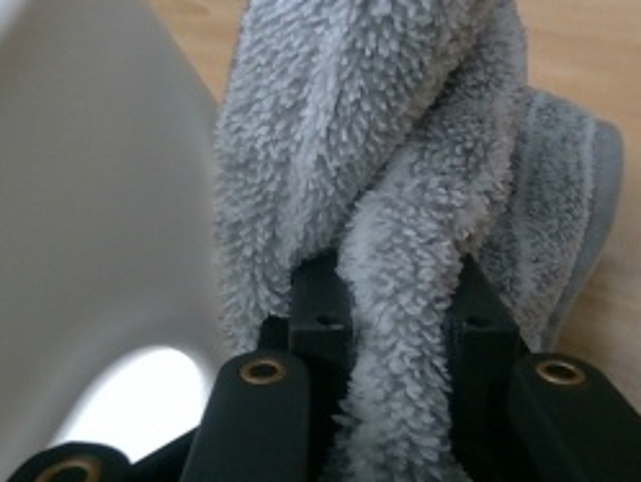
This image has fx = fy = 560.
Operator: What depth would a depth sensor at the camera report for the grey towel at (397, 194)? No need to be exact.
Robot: 9 cm
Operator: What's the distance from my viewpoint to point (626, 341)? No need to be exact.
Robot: 16 cm
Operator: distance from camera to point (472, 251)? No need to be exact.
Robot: 9 cm
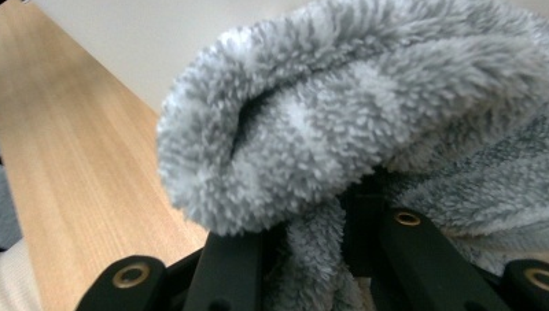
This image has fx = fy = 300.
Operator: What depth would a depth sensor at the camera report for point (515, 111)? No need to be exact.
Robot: 7 cm
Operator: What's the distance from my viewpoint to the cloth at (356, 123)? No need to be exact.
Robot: 7 cm
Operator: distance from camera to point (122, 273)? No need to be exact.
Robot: 6 cm
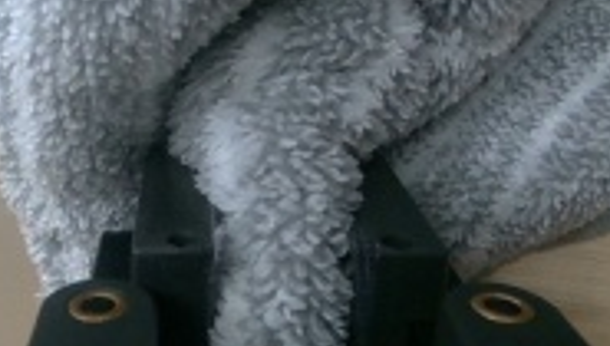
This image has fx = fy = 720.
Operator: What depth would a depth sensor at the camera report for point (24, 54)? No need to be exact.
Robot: 8 cm
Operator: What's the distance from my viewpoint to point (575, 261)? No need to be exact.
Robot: 19 cm
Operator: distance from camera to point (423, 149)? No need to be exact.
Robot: 10 cm
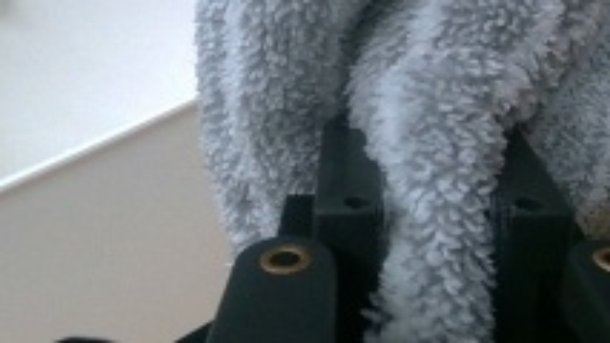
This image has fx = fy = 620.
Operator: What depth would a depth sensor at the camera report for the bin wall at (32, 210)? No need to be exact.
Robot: 17 cm
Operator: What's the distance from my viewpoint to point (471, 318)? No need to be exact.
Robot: 8 cm
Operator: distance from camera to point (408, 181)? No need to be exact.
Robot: 8 cm
